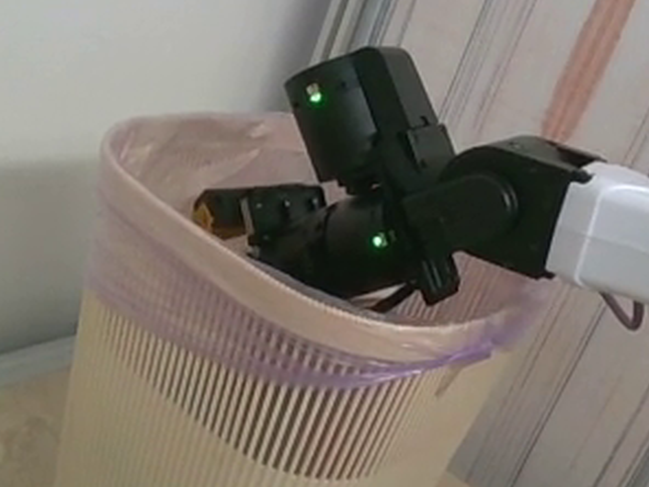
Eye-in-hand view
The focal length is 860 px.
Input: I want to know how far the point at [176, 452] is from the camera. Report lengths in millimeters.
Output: 475 mm
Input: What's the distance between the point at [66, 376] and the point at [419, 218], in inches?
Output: 18.6 in
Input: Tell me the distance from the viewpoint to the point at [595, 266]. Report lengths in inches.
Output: 15.7 in
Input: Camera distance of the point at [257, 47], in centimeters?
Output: 92.4 cm
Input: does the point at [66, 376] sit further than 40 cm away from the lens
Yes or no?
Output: yes
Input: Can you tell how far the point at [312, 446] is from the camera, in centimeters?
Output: 44.1 cm
